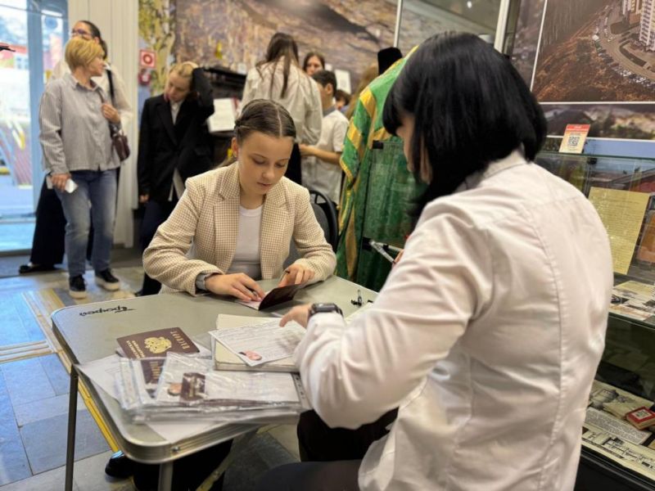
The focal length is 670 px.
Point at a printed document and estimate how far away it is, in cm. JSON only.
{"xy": [261, 341], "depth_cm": 132.0}
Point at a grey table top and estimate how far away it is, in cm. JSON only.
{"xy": [164, 313], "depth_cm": 148.0}
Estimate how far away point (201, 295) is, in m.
1.614
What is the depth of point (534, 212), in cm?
100.1
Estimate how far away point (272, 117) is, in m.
1.718
